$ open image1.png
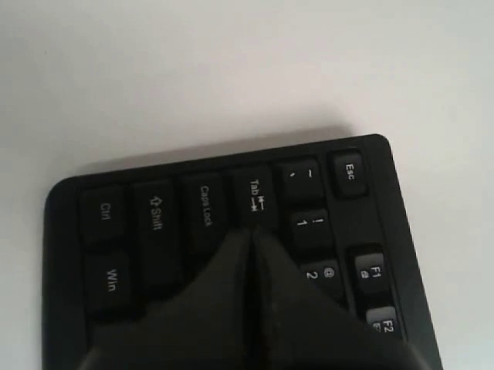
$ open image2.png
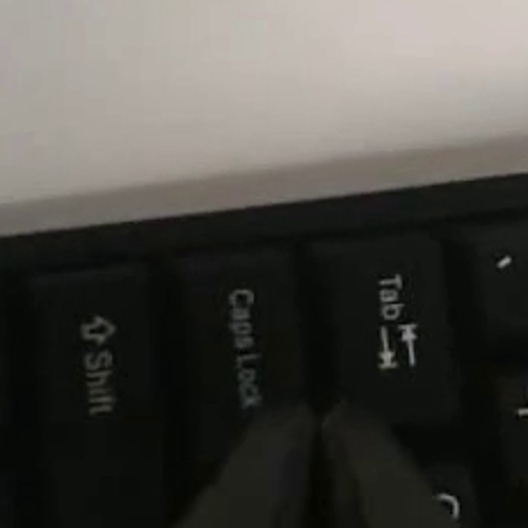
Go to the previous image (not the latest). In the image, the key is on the left.
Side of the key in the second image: right.
